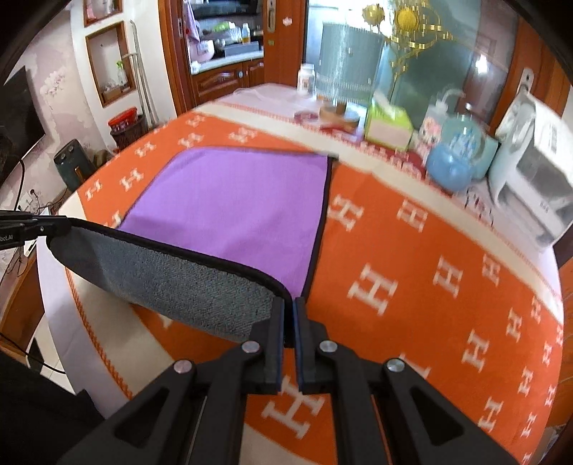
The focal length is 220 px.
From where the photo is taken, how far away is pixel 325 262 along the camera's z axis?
0.246 metres

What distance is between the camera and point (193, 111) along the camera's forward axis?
1.616 ft

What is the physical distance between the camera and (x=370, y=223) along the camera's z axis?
281mm

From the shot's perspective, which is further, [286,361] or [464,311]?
[464,311]

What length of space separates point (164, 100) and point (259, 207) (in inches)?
55.81

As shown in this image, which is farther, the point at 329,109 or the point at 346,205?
the point at 329,109

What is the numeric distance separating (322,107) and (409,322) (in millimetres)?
508

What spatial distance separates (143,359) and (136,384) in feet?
0.107

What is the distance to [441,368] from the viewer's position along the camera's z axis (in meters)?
0.172

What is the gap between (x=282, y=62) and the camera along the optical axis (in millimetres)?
576

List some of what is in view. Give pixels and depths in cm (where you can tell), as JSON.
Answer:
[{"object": "green tissue box", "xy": [388, 123], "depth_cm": 36.4}, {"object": "white appliance", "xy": [533, 178]}, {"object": "blue globe", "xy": [455, 167], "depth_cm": 29.9}]

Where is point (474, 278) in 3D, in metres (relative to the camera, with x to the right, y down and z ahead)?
(0.278, 0.049, 0.234)

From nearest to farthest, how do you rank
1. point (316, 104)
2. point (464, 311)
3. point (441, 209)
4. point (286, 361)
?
point (286, 361) → point (464, 311) → point (441, 209) → point (316, 104)

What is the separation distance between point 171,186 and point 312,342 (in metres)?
0.328

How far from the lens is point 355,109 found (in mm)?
480

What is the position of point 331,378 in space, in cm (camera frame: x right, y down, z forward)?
(1.5, 4.5, 6.3)

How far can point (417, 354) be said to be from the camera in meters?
0.185

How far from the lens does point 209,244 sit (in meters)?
0.250
